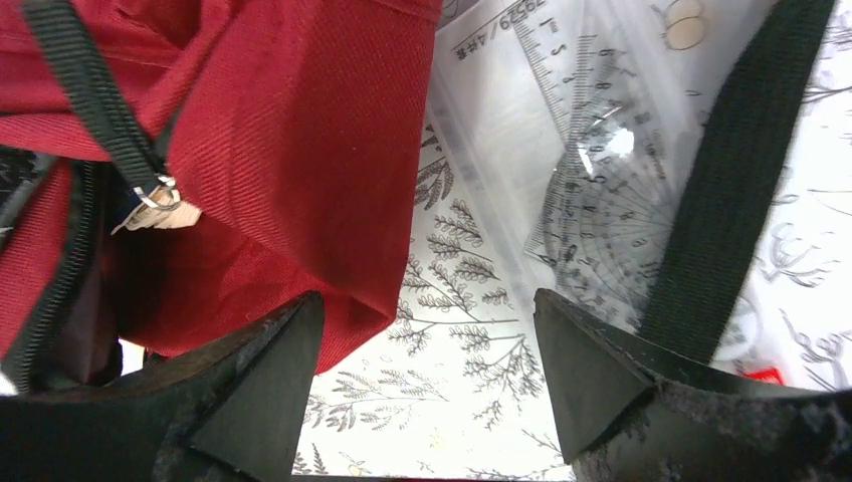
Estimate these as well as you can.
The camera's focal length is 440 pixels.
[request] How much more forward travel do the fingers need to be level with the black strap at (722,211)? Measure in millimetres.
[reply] 13 millimeters.
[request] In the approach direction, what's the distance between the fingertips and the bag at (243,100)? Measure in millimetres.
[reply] 15 millimeters.
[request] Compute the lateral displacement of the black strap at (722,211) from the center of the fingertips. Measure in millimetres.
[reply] Right 92 millimeters.
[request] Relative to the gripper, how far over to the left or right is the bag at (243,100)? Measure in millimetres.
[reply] Left 46 millimeters.
